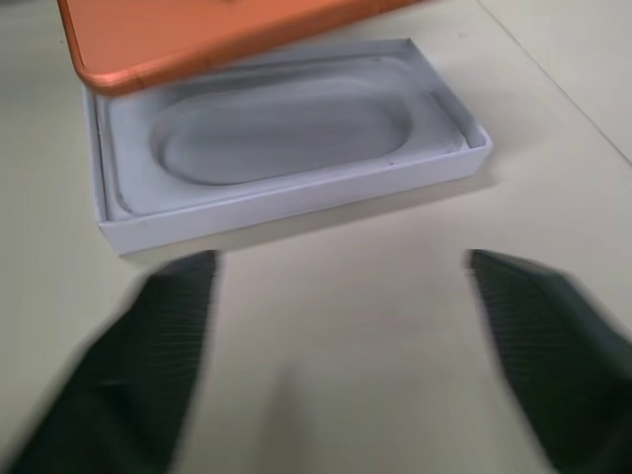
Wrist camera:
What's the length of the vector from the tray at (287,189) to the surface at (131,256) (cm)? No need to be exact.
7 centimeters.
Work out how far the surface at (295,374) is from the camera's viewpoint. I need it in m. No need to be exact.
0.14 meters.
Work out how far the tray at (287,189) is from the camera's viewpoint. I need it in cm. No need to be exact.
17 centimeters.
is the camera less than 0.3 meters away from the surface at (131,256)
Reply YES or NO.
YES.
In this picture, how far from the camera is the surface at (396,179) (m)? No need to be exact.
0.19 meters.
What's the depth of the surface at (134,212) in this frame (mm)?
174 millimeters.
